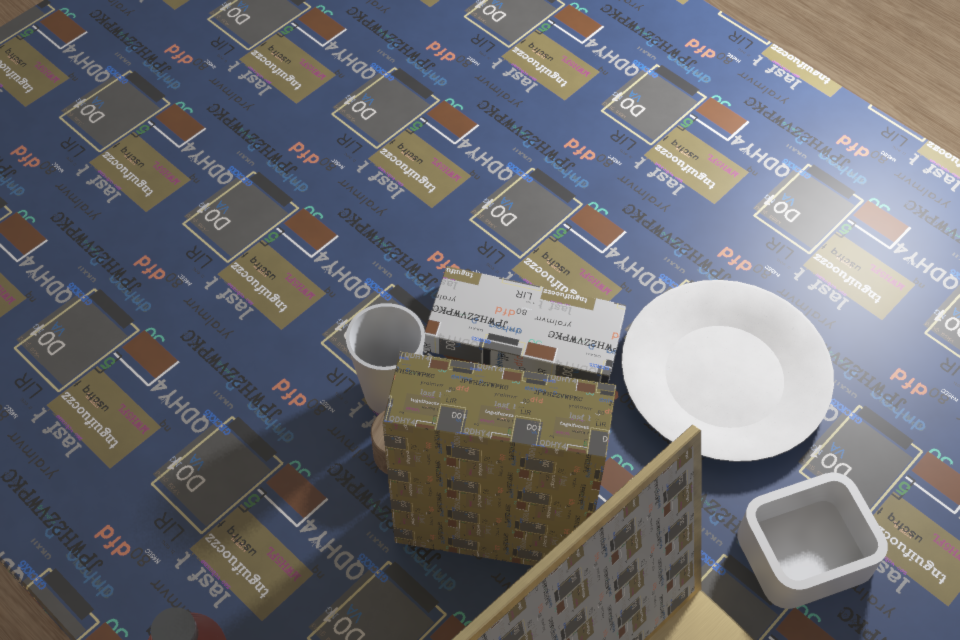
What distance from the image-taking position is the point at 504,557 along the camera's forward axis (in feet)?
3.542

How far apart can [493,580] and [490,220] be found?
370 millimetres

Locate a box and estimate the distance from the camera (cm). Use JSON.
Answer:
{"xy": [523, 326], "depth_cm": 117.9}

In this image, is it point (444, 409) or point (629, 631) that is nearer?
point (444, 409)

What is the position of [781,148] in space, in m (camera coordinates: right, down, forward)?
(0.306, -0.174, 1.334)

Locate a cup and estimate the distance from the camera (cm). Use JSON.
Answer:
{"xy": [382, 347], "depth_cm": 115.2}

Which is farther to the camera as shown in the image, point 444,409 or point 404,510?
point 404,510

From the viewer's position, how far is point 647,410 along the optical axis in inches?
45.08

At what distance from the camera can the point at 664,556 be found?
972mm

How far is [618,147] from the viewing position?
133.2 centimetres

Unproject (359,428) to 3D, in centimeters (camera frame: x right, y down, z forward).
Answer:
(-10.6, 9.5, 115.3)

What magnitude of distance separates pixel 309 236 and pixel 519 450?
1.419ft

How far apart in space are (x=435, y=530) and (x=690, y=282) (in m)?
0.362

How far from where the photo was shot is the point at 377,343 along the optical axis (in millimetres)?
1145

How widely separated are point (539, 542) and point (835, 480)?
0.831ft

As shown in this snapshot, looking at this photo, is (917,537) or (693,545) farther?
(917,537)

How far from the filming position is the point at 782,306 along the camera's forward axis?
3.957 ft

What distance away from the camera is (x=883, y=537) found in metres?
1.057

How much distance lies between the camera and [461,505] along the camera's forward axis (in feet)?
3.315
